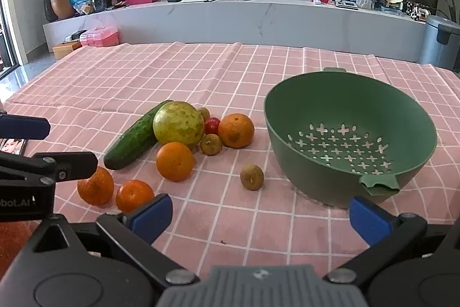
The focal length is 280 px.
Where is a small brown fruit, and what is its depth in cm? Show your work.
Position in the image: (250, 175)
Edge pixels: (252, 164), (252, 190)
Apparent size = 190 - 164 = 26 px
Physical size ≈ 2.8 cm
Distance from the camera = focal length × physical size / apparent size = 280 × 2.8 / 26 = 30.2 cm
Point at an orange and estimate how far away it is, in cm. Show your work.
Position in the image: (175, 160)
Edge pixels: (157, 152), (192, 170)
Apparent size = √((192 - 157)² + (170 - 152)²) = 39 px
Physical size ≈ 4.4 cm
Distance from the camera = focal length × physical size / apparent size = 280 × 4.4 / 39 = 31.6 cm
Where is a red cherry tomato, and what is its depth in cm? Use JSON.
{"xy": [212, 123], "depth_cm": 36.5}
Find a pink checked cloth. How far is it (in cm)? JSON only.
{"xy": [96, 92], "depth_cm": 48.7}
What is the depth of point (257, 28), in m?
1.729
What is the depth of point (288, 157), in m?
0.248
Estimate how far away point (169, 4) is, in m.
1.688
